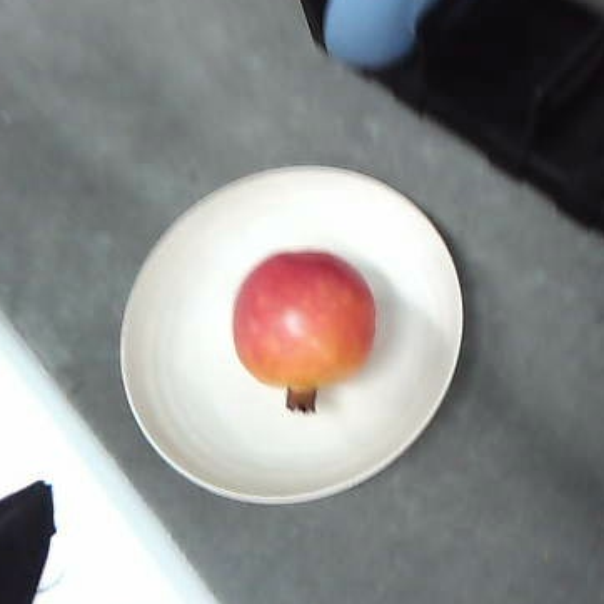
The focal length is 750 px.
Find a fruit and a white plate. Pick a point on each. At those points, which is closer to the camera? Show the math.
Fruit: pixel (304, 306), depth ≈ 37.8 cm
White plate: pixel (226, 431), depth ≈ 43.3 cm
Depths: 37.8 < 43.3
Answer: fruit
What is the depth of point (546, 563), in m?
0.38
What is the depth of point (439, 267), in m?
0.43
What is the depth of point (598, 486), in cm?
39.1
